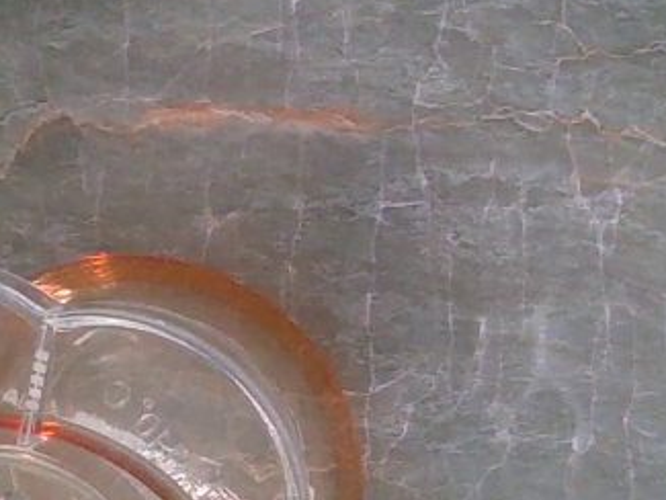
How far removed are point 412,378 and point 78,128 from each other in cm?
9.9

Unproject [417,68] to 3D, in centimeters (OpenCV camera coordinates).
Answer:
(1.8, -4.0, 18.4)

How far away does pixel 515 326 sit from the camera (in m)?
0.19

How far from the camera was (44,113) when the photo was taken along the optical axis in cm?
18.7

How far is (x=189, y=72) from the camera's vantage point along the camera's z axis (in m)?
0.19

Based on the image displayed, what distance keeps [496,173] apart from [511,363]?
0.04 m

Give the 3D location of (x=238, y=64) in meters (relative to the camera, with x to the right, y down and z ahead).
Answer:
(-0.022, -0.042, 0.185)

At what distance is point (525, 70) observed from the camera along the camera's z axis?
0.603 ft

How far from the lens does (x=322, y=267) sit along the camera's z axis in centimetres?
18.8

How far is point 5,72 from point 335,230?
8.7 centimetres

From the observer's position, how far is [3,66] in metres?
0.19

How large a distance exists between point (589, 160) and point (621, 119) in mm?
11

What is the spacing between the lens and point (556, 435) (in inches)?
7.49

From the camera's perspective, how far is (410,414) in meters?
0.19

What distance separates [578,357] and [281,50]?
9.8cm

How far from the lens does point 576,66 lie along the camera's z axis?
183 millimetres

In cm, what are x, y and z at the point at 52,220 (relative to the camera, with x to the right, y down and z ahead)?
(-6.8, -0.7, 18.9)
